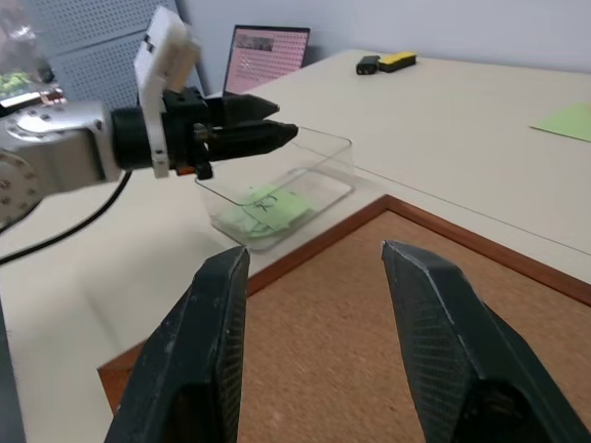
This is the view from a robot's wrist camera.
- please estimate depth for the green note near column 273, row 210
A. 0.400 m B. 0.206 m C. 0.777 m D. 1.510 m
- A
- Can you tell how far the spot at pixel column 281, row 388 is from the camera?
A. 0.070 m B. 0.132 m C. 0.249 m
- C
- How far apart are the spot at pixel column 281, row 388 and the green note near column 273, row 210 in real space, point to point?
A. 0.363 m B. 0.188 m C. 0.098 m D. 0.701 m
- B
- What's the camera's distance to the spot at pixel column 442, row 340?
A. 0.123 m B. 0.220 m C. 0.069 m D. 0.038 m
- C
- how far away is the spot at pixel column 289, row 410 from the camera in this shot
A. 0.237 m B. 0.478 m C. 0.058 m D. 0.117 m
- A
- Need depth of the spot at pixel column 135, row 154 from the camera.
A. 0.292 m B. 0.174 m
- A
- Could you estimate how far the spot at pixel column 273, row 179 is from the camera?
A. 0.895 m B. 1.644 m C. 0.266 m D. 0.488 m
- D
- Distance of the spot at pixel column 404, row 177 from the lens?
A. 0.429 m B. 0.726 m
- A
